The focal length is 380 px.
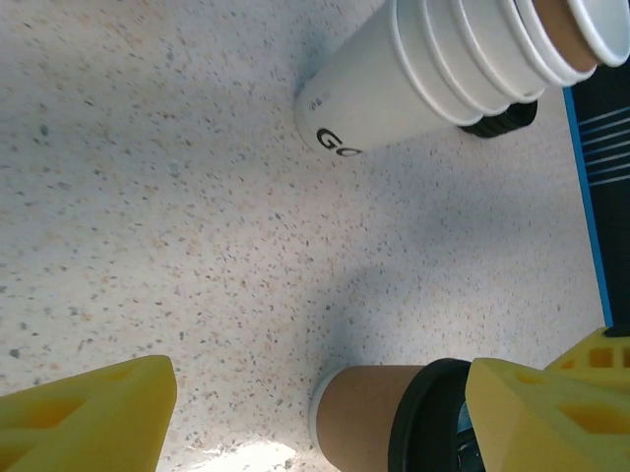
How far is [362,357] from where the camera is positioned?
0.938 ft

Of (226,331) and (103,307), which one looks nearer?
(103,307)

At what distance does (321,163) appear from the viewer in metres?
0.290

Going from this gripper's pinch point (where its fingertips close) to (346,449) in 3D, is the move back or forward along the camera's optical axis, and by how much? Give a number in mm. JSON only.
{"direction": "forward", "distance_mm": 117}

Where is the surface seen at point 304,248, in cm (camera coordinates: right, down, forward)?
(-0.7, 0.9, 26.9)

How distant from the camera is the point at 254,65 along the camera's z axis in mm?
267

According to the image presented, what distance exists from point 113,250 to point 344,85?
0.159m

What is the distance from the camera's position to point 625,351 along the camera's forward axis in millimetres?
173

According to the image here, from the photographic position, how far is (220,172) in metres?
0.239

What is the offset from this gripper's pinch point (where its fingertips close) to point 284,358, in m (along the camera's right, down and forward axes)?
(-0.021, 0.045, 0.154)

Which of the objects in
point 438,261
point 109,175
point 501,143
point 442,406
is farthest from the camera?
point 501,143

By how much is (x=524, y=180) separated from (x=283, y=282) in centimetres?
39.1

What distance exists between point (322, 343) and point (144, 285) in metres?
0.125

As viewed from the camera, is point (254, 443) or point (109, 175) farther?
point (254, 443)

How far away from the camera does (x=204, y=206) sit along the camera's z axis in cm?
22.9

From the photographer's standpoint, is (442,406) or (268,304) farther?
(268,304)

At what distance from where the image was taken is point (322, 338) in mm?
267

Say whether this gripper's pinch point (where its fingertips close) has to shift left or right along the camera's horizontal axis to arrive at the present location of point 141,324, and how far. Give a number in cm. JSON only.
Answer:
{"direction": "left", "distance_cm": 9.2}

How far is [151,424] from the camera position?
0.082 meters

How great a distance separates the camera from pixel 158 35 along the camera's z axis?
22.8 centimetres

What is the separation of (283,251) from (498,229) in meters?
0.291

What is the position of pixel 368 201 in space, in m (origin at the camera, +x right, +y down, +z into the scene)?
(0.044, -0.028, 0.315)

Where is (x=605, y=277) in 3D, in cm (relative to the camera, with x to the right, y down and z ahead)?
(49.3, 7.2, 64.2)

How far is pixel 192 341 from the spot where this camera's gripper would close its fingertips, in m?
0.141

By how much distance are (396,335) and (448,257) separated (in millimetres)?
105

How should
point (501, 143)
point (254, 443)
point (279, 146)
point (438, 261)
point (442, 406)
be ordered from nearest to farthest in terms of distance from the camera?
point (442, 406) → point (254, 443) → point (279, 146) → point (438, 261) → point (501, 143)

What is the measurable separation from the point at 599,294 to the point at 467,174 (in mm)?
372
